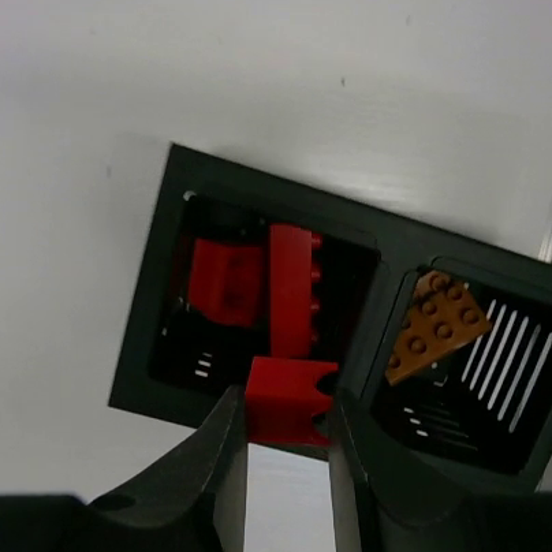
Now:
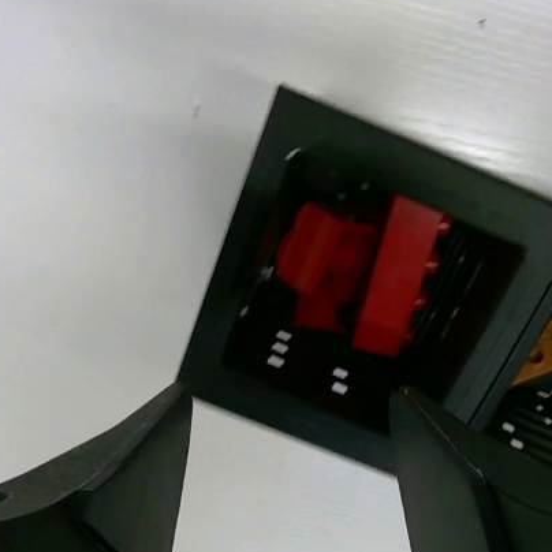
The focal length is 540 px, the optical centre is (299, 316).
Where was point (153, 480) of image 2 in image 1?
on the gripper
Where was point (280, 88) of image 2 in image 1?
[173, 145]
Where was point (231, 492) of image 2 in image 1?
hidden
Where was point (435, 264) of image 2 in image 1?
[317, 274]
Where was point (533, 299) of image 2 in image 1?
[392, 291]
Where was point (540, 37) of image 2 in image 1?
[390, 91]
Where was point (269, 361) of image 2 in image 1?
[197, 373]
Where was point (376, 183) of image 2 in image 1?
[257, 213]
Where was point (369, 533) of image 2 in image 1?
[310, 539]
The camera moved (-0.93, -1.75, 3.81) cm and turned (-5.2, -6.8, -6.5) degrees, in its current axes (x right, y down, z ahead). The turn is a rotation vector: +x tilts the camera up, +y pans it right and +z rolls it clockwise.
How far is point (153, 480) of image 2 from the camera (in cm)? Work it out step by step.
Same point in image 1: it moves with the camera, so can't triangulate
Depth by eye ≈ 10.8 cm
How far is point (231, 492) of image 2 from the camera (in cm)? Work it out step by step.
Same point in image 1: hidden, so can't triangulate
Depth by eye ≈ 35.7 cm
